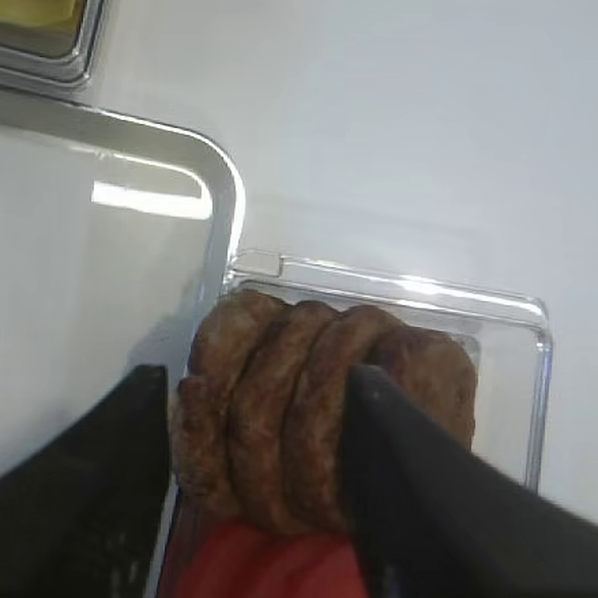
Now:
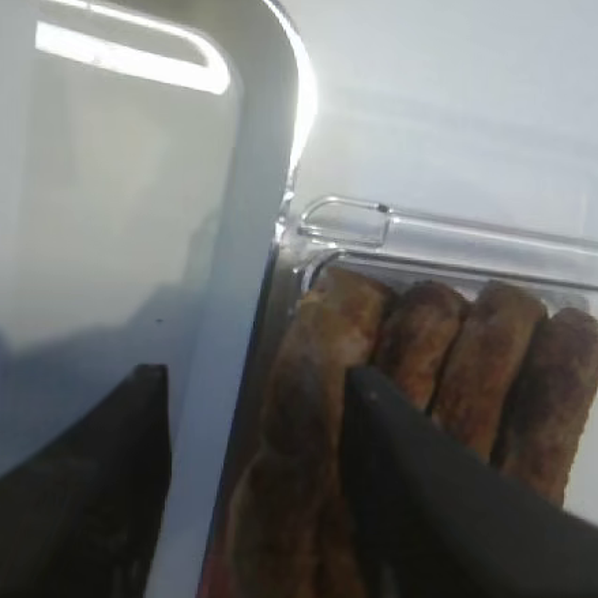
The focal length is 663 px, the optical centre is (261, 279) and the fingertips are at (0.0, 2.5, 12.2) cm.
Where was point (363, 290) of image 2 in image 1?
[259, 297]
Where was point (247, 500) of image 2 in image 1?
[176, 399]
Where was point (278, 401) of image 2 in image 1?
[195, 344]
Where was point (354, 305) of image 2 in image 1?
[250, 303]
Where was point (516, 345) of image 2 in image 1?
[360, 334]
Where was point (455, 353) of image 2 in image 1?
[321, 337]
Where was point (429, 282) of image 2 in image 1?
[313, 300]
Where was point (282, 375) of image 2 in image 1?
[198, 334]
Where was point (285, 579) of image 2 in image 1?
[196, 448]
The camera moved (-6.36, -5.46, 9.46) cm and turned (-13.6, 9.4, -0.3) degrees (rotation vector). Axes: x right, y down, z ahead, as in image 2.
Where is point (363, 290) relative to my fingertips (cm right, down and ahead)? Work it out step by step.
Same point in image 1: (259, 297)
Lens distortion: small
Without the rotation = (259, 297) rotated by (13.6, -9.4, 0.3) degrees = (148, 136)
Shift in x = 148 − 363 = -215 px
Pixels from centre = 148 − 261 = -113 px
Depth = (focal length × move right − pixels from centre × move ahead) / shift = (663 × (-6.36) − (-113) × 9.46) / (-215) = (-4216.68 − (-1068.98)) / (-215) = -3147.7 / (-215) = 14.6 cm
Right of the camera = (x − centre x) × depth / focal length = (363 − 261) × 14.6 / 663 = 2.2 cm
Down from the camera = (y − centre y) × depth / focal length = (290 − 279) × 14.6 / 663 = 0.2 cm
Offset = (right, down, depth) − fingertips = (2.2, 0.2, 14.6) − (0.0, 2.5, 12.2) = (2.2, -2.3, 2.4) cm
Between the fingers? no
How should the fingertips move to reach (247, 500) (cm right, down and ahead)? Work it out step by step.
Same point in image 1: (176, 399)
Lens distortion: small
Without the rotation = (176, 399) rotated by (13.6, -9.4, 0.3) degrees = (63, 241)
Shift in y = 241 − 500 = -259 px
Pixels from centre = 241 − 279 = -38 px
Depth = (focal length × move down − pixels from centre × move ahead) / shift = (663 × (-5.46) − (-38) × 9.46) / (-259) = (-3619.98 − (-359.48)) / (-259) = -3260.5 / (-259) = 12.6 cm
Right of the camera = (x − centre x) × depth / focal length = (247 − 261) × 12.6 / 663 = -0.3 cm
Down from the camera = (y − centre y) × depth / focal length = (500 − 279) × 12.6 / 663 = 4.2 cm
Offset = (right, down, depth) − fingertips = (-0.3, 4.2, 12.6) − (0.0, 2.5, 12.2) = (-0.3, 1.7, 0.4) cm
Between the fingers? maybe
